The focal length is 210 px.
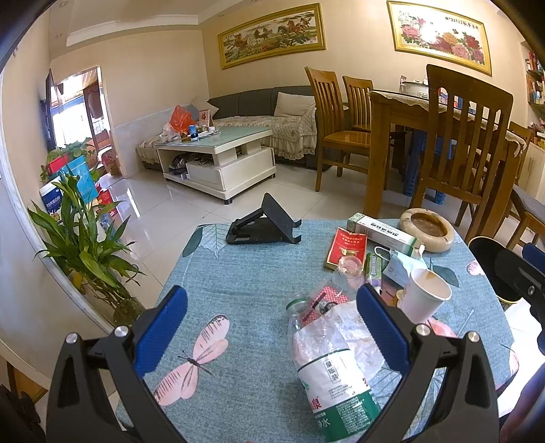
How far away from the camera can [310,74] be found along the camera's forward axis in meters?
1.071

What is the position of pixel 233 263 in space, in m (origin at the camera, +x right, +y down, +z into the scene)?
(-0.072, 0.067, 0.374)

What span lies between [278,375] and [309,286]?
0.149 metres

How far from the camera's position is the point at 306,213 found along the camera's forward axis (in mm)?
1343

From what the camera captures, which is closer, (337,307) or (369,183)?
(337,307)

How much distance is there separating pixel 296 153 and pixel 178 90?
2.607 meters

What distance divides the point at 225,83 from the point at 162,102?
111.8cm

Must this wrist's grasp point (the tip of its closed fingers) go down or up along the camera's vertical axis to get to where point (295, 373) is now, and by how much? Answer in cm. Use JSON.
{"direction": "down", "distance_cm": 14.7}

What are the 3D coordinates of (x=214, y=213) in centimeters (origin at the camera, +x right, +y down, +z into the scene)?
(-42.0, -9.1, 146.0)

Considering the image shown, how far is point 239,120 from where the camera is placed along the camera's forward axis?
248.4cm

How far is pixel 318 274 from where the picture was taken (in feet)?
1.111

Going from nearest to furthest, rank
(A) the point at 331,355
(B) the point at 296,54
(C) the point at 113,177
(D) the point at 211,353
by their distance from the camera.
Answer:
(A) the point at 331,355, (D) the point at 211,353, (B) the point at 296,54, (C) the point at 113,177

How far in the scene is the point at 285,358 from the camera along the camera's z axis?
0.754 ft

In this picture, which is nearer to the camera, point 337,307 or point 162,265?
point 337,307

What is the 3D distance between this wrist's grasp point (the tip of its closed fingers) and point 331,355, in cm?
11.6

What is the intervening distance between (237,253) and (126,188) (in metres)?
2.720

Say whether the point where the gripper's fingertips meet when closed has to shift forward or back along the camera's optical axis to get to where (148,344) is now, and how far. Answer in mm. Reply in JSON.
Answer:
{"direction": "back", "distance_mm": 68}

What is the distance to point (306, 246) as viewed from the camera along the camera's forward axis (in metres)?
0.391

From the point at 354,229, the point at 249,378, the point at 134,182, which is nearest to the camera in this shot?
the point at 249,378

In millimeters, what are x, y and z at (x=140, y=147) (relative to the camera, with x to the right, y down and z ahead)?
(-1913, -1146, 2426)

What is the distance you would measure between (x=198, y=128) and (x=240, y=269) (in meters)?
1.942

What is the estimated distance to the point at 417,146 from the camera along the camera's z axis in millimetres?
1234

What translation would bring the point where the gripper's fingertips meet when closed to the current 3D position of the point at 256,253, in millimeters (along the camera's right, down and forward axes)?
(-30, 16, 257)

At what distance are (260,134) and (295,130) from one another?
39.6 centimetres

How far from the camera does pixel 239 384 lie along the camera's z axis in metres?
0.202

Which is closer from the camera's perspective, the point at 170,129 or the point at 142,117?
the point at 170,129

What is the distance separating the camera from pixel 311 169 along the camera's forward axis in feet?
6.333
